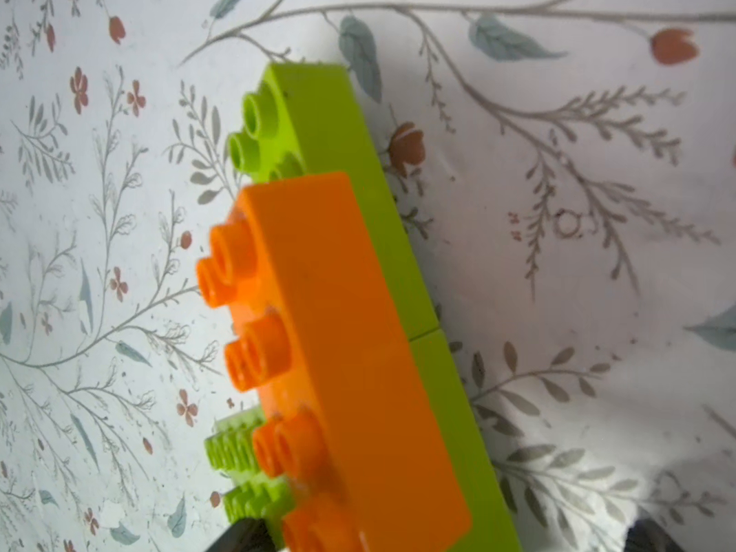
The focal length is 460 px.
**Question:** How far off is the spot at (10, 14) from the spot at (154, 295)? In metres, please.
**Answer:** Around 0.161 m.

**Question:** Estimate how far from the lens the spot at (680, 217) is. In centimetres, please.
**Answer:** Around 8.1 cm.

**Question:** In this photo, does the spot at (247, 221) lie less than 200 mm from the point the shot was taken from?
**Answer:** Yes.

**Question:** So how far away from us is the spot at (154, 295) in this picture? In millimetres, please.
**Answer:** Around 209 mm.

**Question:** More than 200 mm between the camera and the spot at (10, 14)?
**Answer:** Yes.

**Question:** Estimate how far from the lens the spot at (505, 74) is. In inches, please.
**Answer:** Around 3.9 in.

